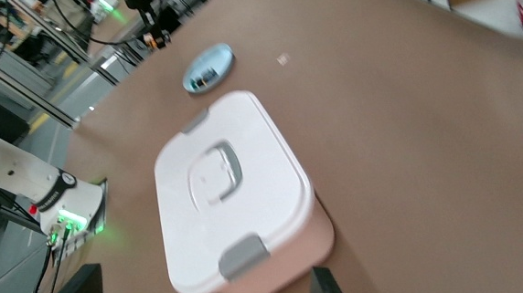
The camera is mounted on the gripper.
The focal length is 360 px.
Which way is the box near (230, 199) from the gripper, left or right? right
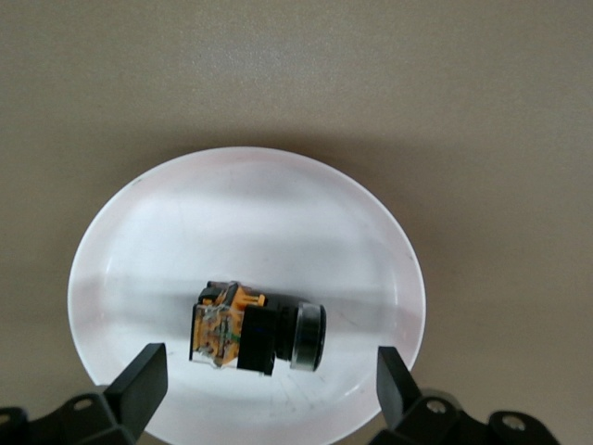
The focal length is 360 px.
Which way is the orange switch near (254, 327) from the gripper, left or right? left
